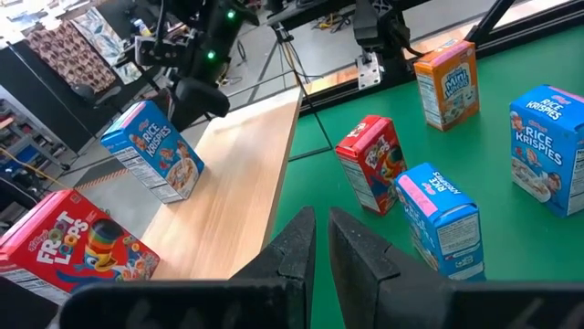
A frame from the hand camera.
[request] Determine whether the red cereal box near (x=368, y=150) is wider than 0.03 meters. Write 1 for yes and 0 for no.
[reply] 1
